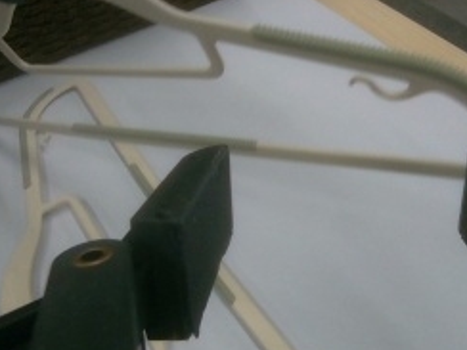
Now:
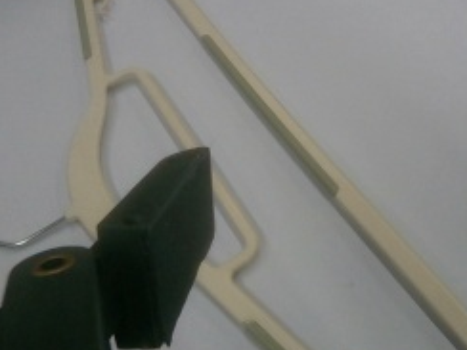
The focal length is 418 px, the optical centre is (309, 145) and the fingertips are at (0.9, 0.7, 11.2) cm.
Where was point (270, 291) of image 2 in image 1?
out of view
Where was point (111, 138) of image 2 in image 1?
[43, 260]
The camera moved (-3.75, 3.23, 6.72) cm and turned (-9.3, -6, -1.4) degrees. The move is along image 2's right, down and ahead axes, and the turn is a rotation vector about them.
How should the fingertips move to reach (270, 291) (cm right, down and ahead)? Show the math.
Same point in image 1: out of view, so can't triangulate
Depth ≈ 20.3 cm
Right of the camera = (x - centre x) * depth / focal length = (270 - 309) * 20.3 / 418 = -1.9 cm
Down from the camera = (y - centre y) * depth / focal length = (291 - 145) * 20.3 / 418 = 7.1 cm
From the fingertips = (right, down, depth) - fingertips = (-1.9, 7.1, 20.3) - (0.9, 0.7, 11.2) = (-2.8, 6.4, 9.1) cm
Would closing now pinch that exact spot? no
